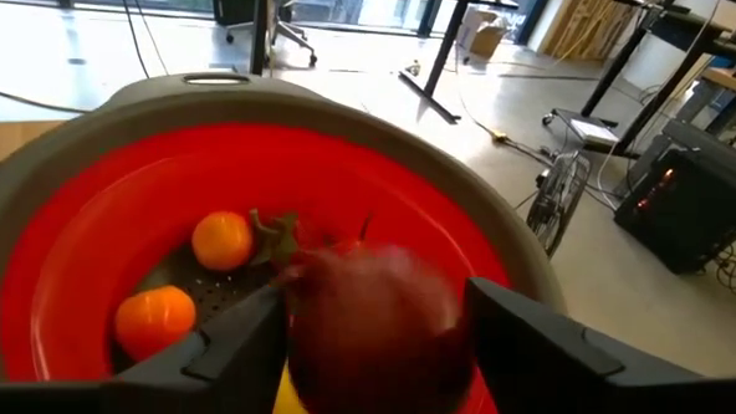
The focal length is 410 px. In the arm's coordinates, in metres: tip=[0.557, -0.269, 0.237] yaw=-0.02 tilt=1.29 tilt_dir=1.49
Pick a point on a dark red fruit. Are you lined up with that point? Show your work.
Dark red fruit: at (377, 322)
Going straight down, the gripper lands at: (384, 291)
Error right in the picture ~ -0.006 m
Error up in the picture ~ -0.019 m
Picture right, in the arm's axes = (cos(yaw), sin(yaw)) = (cos(-0.02), sin(-0.02)) = (1.000, -0.020)
Picture up, in the arm's axes = (-sin(yaw), cos(yaw)) = (0.020, 1.000)
Move = error right * picture right + error up * picture up = -0.006 * (1.000, -0.020) + (-0.019) * (0.020, 1.000) = (-0.006, -0.019) m
New position = tip + move = (0.557, -0.269) + (-0.006, -0.019) = (0.551, -0.288) m
Distance to move = sqrt((-0.006)**2 + (-0.019)**2) = 0.01992 m
Lined up (within 0.02 m)? 0.01992 < 0.02, so yes
